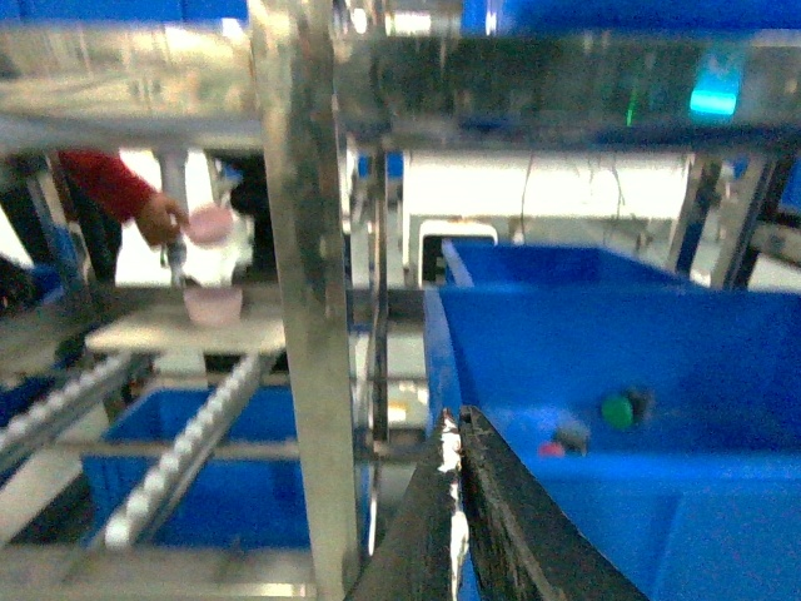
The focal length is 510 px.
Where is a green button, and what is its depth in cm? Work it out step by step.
Pixel: (616, 410)
Endpoints: (618, 396), (618, 428)
Size in pixels = 428 - 396 = 32 px
True size: about 4.0 cm
Distance from the camera = focal length * true size / size in pixels = 510 * 4.0 / 32 = 63.8 cm
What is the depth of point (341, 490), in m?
0.350
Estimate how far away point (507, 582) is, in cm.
7.3
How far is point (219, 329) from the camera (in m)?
0.952
